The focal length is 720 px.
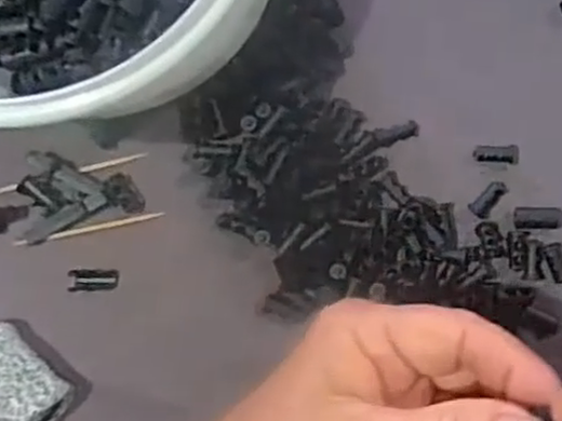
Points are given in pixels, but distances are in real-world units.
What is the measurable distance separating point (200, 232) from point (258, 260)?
0.088 feet

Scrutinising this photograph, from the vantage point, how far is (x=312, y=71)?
30.0 centimetres

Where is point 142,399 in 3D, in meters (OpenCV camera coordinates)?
(-0.051, 0.076, 0.323)

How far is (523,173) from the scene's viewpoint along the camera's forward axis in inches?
11.59

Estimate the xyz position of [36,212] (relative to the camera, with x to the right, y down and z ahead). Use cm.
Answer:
(-9.2, 0.0, 33.0)

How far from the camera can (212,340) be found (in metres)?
0.317

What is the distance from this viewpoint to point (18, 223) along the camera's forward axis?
0.332m

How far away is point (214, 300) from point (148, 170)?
2.35 inches

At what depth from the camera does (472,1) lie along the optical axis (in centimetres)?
29.9

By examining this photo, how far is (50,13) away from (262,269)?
124 mm

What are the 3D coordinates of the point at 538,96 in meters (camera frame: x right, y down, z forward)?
(0.110, -0.049, 0.293)

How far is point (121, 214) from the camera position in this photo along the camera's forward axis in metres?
0.323

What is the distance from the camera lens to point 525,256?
28.6cm

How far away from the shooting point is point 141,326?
32.5 cm

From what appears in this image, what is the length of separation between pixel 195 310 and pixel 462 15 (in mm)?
166

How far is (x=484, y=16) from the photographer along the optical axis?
0.978ft
